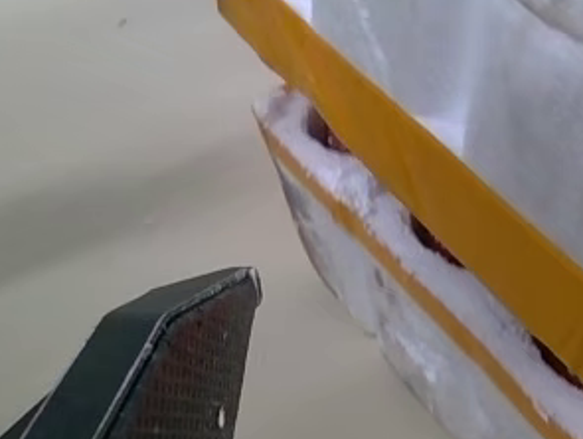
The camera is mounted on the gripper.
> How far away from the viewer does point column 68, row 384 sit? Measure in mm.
71 mm
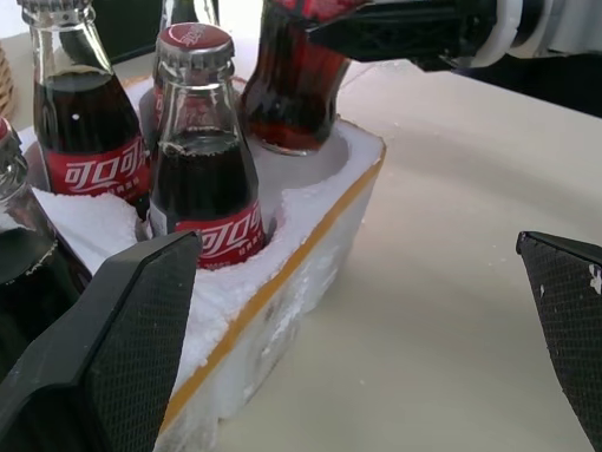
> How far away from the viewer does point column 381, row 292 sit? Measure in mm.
320 mm
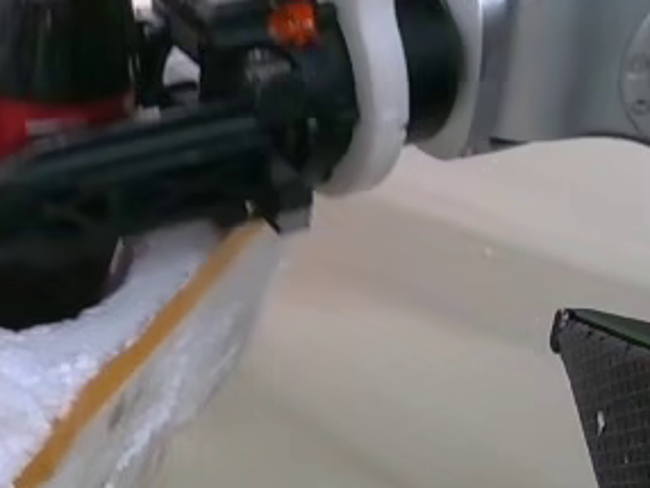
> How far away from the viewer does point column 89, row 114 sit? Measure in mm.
199 mm
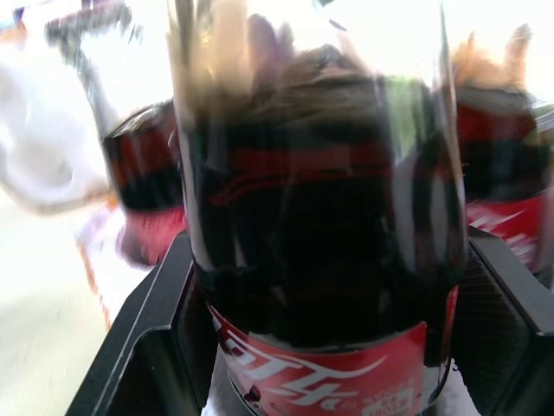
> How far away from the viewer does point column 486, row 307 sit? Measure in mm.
63 mm
